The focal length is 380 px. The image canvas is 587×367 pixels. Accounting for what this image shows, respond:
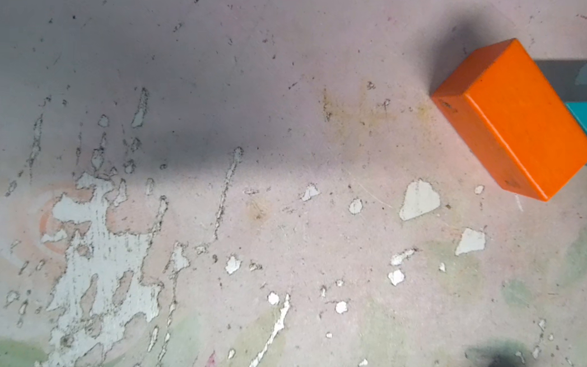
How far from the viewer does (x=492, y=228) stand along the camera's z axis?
0.611 feet

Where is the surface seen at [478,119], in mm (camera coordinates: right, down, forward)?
(75, -24, 148)

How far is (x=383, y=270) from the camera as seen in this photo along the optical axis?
0.608ft

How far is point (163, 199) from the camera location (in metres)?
0.169

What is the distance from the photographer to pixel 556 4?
6.54 inches

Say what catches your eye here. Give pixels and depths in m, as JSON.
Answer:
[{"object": "orange brick", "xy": [512, 117], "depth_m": 0.145}]

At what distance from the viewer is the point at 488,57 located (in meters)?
0.147

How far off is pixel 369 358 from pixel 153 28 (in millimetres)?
176

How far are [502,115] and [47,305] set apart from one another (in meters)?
0.207

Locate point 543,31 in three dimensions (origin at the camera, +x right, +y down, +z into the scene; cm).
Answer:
(11.7, -6.7, 16.8)

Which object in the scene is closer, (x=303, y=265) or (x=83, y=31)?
(x=83, y=31)

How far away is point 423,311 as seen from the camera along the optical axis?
192 mm

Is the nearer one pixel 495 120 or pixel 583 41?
pixel 495 120

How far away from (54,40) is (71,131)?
3.5cm

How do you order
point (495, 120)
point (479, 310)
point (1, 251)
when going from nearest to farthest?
point (495, 120), point (1, 251), point (479, 310)

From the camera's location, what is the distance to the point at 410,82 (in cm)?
16.8

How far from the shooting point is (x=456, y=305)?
193 mm

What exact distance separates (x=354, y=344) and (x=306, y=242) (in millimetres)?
56
